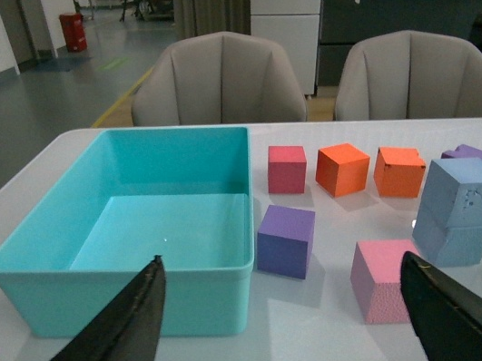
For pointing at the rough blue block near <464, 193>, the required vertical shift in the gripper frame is down.
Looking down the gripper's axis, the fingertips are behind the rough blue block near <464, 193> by 250 millimeters.
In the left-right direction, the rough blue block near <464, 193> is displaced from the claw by 234 millimeters right.
